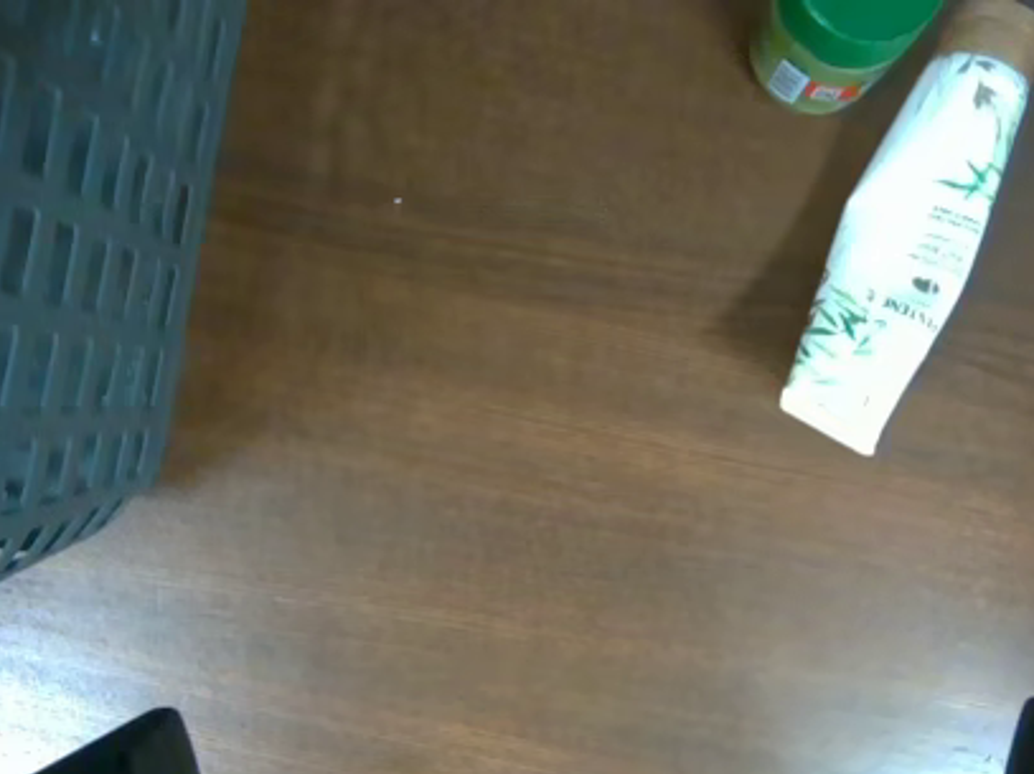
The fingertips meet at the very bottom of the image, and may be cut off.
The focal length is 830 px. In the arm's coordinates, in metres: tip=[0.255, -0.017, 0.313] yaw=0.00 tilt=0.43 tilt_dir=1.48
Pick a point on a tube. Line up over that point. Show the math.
Tube: pixel (915, 219)
Going straight down, the gripper lands at: (581, 508)
Error right in the picture ≈ 0.156 m
Error up in the picture ≈ 0.141 m
Picture right, in the arm's axes = (cos(yaw), sin(yaw)) = (cos(0.00), sin(0.00)) = (1.000, 0.000)
Picture up, in the arm's axes = (-sin(yaw), cos(yaw)) = (0.000, 1.000)
Move = error right × picture right + error up × picture up = 0.156 × (1.000, 0.000) + 0.141 × (0.000, 1.000) = (0.156, 0.141) m
Goal = tip + move = (0.255, -0.017) + (0.156, 0.141) = (0.411, 0.124) m
Length of the move = √(0.156² + 0.141²) = 0.210 m
Already lined up (within 0.02 m)? 0.210 ≥ 0.02, so no
